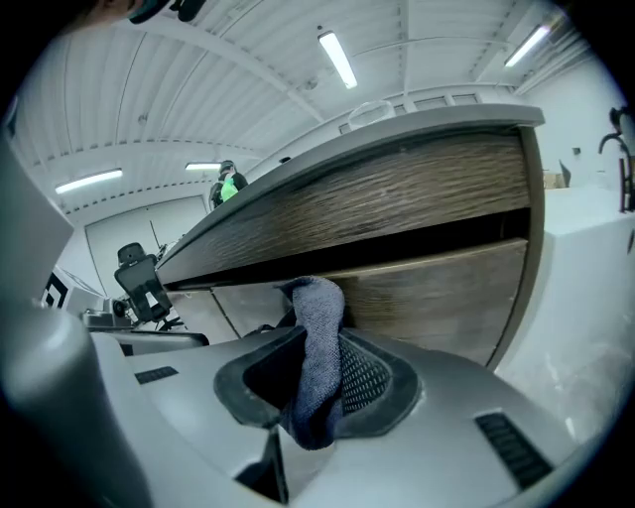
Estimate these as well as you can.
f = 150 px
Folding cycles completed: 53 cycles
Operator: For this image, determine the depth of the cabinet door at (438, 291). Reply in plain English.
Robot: The depth of the cabinet door at (438, 291) is 3.6 inches.
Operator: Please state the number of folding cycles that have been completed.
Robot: 53 cycles
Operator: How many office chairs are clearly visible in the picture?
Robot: There is one office chair clearly visible.
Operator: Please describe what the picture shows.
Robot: A wide-angle view from a gripper shows a dark bluish-grey cloth in front of a wood-grain cabinet, in a room with a white ribbed ceiling and an office chair in the background.
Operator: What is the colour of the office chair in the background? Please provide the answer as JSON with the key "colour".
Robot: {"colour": "black"}
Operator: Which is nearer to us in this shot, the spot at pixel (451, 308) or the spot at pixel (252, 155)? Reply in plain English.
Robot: Out of the spot at pixel (451, 308) and the spot at pixel (252, 155), closest to the camera is the spot at pixel (451, 308).
